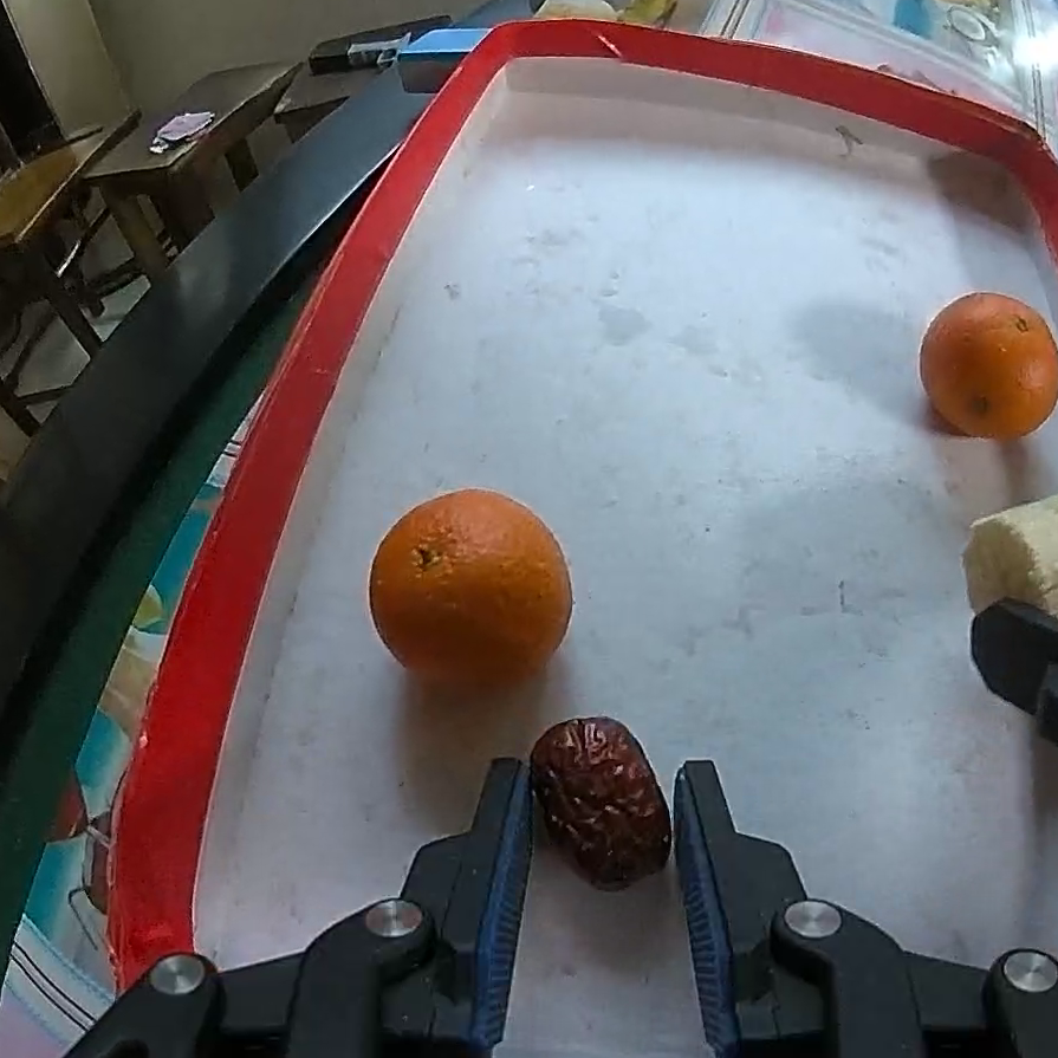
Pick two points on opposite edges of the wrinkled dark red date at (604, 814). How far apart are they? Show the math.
True span ≈ 2.8 cm
Edges: (564, 722), (635, 883)
Apparent span = √((635 - 564)² + (883 - 722)²) = 176 px
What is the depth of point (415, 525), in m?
0.112
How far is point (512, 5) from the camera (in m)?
0.302
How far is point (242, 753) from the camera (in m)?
0.123
